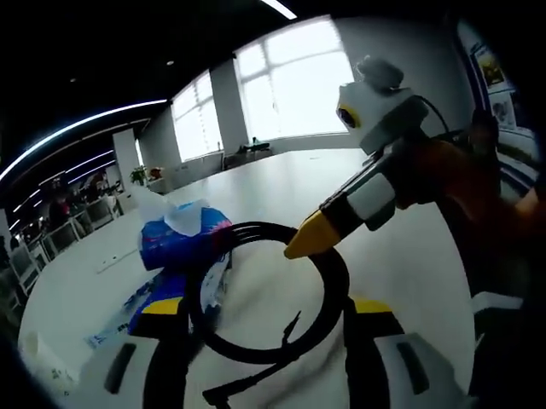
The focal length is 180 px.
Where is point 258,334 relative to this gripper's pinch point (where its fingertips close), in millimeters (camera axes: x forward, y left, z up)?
(14, 9, -58)

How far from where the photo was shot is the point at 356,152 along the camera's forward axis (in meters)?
1.19

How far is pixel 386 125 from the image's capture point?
0.320 ft

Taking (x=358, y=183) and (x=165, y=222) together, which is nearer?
(x=358, y=183)

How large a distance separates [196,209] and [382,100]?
25.0 cm

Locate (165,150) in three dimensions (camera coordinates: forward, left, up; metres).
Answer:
(3.870, 2.733, 1.677)

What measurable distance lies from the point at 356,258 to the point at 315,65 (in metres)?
2.37

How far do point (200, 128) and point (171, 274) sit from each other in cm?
361.4

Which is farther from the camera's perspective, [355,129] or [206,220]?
[206,220]

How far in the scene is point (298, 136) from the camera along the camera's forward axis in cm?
214.2

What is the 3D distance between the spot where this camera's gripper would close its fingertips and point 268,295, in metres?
0.07

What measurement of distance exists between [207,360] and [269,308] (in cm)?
8.2

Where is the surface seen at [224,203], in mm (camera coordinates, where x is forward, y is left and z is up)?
(523, 139, 36)

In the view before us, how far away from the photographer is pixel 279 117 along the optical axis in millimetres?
2205

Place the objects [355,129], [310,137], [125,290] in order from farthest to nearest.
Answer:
1. [310,137]
2. [125,290]
3. [355,129]

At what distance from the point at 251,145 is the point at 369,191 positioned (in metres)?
2.41

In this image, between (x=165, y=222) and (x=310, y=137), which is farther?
(x=310, y=137)

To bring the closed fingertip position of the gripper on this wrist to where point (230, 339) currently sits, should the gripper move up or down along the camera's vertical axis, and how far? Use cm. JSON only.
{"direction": "down", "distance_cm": 6.4}

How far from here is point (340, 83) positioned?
5.084ft

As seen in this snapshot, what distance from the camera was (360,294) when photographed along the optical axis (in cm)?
15.6

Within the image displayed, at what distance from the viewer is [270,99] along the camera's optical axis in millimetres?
2140

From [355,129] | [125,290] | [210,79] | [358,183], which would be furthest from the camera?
[210,79]

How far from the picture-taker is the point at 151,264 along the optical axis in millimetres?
187

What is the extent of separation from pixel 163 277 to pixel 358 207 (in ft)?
0.82

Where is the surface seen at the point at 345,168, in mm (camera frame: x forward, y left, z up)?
(715, -321, 203)

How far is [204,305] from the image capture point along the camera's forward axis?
155 millimetres

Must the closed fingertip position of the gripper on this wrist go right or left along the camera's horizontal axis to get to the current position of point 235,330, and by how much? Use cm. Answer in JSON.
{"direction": "left", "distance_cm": 3.2}
